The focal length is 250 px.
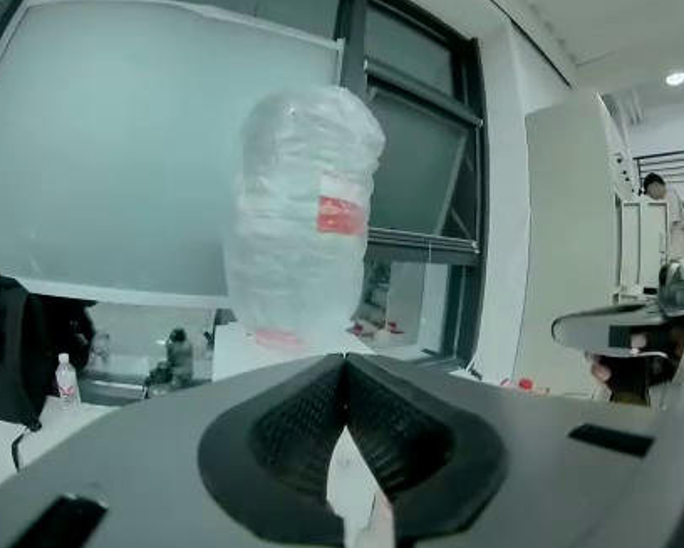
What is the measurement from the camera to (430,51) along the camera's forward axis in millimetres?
1226

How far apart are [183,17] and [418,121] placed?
126.5cm

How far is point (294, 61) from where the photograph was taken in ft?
2.77

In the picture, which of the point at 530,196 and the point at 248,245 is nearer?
the point at 248,245

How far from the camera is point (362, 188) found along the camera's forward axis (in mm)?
424

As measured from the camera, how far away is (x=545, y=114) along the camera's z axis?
92.9cm

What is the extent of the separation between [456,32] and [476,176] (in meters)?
1.08

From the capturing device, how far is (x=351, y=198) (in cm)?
40.6

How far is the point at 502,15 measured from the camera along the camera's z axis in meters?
0.94

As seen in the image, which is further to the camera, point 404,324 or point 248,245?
point 404,324

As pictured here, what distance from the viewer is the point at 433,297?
1.68 meters

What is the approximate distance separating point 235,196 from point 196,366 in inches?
37.96

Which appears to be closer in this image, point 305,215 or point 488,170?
point 305,215

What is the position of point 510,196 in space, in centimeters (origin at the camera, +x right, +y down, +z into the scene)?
(92.0, -38.8, 118.3)

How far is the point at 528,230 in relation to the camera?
1.11 m

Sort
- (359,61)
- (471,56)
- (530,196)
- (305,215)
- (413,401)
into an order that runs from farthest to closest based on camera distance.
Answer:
(471,56) → (530,196) → (359,61) → (305,215) → (413,401)

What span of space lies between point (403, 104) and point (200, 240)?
1170 millimetres

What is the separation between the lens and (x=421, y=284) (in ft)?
5.82

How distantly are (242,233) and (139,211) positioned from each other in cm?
67.1

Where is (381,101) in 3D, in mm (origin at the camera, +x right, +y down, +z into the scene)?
(202, -853, 1067)

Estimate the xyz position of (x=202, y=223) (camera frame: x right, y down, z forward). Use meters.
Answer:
(-0.508, -0.169, 0.835)

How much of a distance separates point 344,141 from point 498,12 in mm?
1805

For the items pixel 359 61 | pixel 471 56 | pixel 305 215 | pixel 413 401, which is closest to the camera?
pixel 413 401
